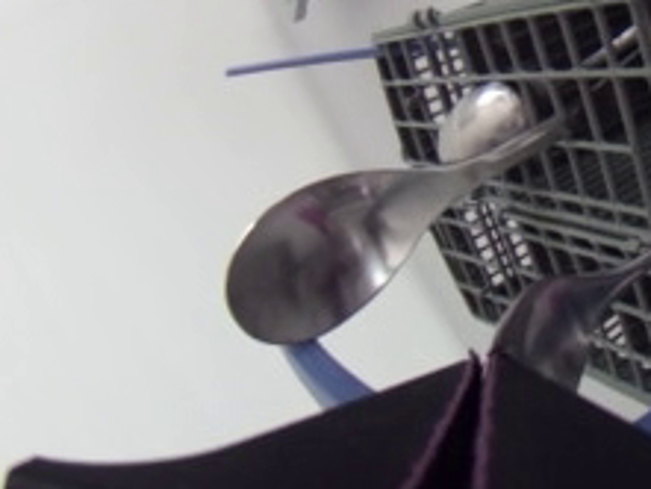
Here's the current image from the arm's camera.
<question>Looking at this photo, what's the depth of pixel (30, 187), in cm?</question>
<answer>around 77.1 cm</answer>
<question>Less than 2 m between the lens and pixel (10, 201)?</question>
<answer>yep</answer>
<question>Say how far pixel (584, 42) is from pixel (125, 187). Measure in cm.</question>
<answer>around 68.9 cm</answer>
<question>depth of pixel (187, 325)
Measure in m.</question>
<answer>around 0.758 m</answer>
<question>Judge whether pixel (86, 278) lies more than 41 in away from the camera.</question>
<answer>nope</answer>
